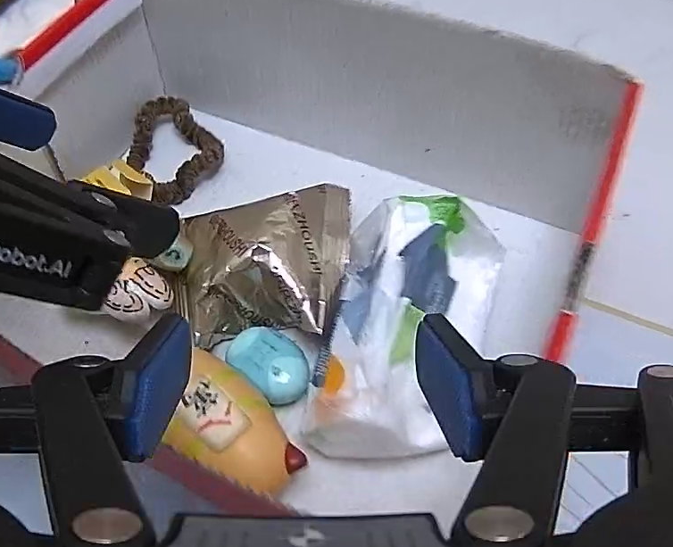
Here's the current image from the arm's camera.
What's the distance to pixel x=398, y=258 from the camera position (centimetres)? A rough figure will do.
Roughly 28 centimetres.
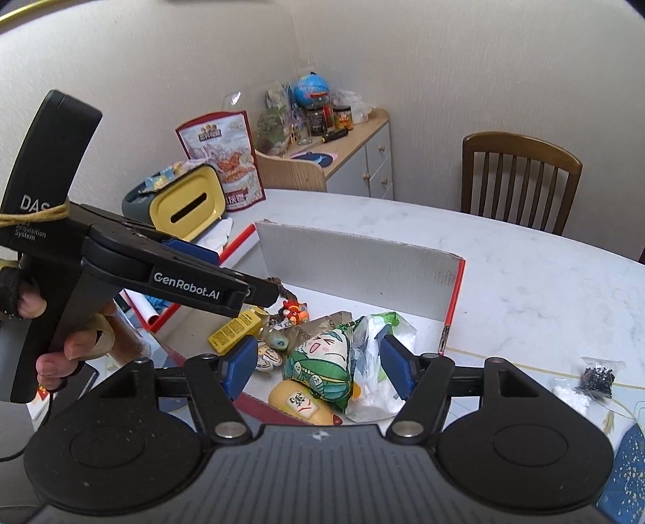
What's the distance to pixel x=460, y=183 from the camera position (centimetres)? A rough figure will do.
Roughly 109 centimetres.
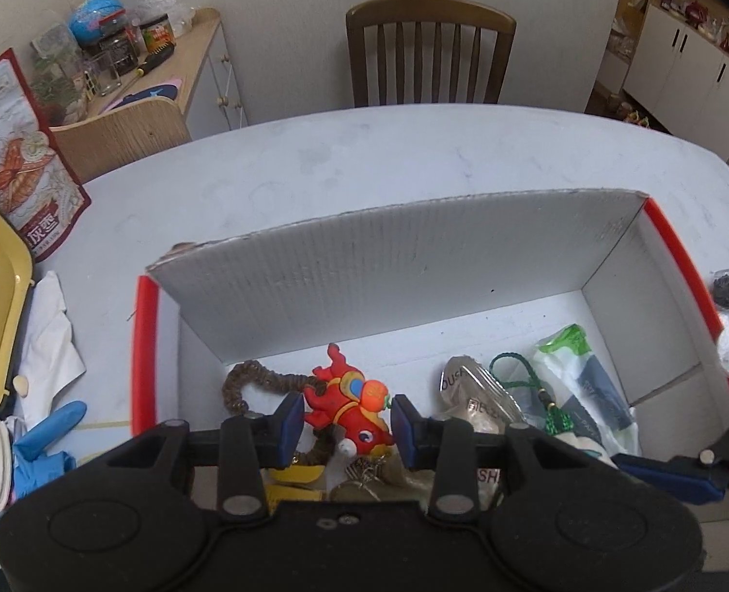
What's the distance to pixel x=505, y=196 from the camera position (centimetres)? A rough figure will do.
Roughly 15 centimetres.
